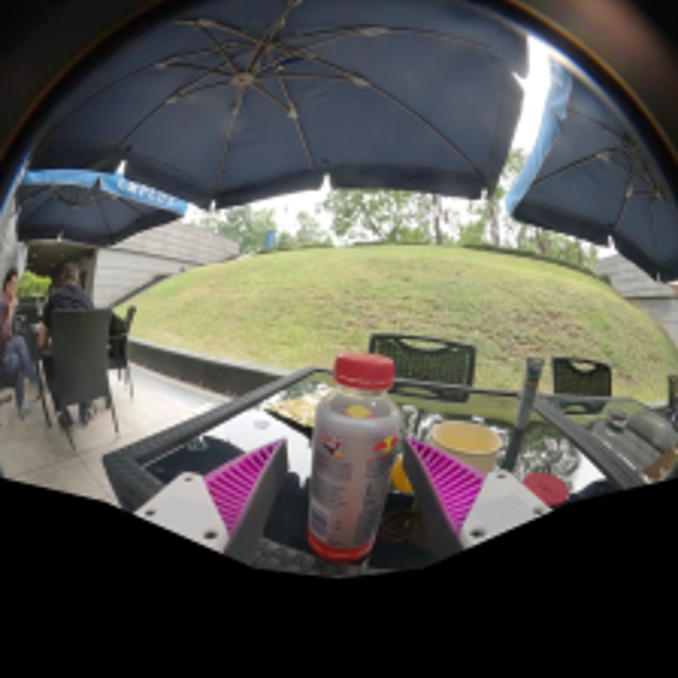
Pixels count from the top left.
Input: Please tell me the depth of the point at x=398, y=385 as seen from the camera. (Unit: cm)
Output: Around 82 cm.
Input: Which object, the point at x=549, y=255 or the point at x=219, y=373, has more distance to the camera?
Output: The point at x=549, y=255.
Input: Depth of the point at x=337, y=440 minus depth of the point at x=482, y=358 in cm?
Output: Around -288 cm.
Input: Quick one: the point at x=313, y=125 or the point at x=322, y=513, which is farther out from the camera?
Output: The point at x=313, y=125.
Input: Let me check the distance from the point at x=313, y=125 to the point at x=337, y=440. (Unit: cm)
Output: Around 193 cm.
